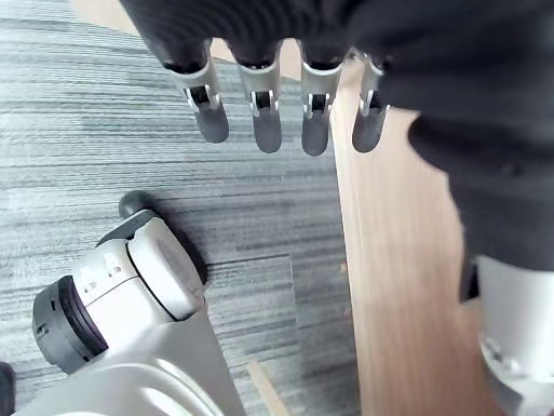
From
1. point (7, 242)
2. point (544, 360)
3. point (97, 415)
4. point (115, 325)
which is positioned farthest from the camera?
point (7, 242)

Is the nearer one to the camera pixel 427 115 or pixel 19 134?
pixel 427 115

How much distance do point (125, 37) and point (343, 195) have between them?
48.6 centimetres

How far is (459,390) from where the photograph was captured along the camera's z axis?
2.088ft

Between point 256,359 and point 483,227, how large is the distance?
2.014 ft

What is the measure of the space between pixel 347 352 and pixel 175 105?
57.8cm

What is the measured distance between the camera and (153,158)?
0.59 metres

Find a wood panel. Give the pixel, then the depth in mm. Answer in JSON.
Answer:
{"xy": [401, 265], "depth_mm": 629}

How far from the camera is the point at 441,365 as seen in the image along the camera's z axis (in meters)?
0.63

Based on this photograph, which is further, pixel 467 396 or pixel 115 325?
pixel 467 396

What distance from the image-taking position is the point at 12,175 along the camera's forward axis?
531 millimetres

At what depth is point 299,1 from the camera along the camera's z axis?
0.06 metres

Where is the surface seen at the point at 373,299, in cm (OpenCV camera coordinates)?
(18.2, 17.3, 60.6)

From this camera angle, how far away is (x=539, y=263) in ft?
0.17

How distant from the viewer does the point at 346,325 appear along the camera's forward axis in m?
0.66

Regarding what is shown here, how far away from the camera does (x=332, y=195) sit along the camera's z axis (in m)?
0.68

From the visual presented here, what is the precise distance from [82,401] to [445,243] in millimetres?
678

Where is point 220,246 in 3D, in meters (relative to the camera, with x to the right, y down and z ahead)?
(-0.100, 0.070, 0.603)
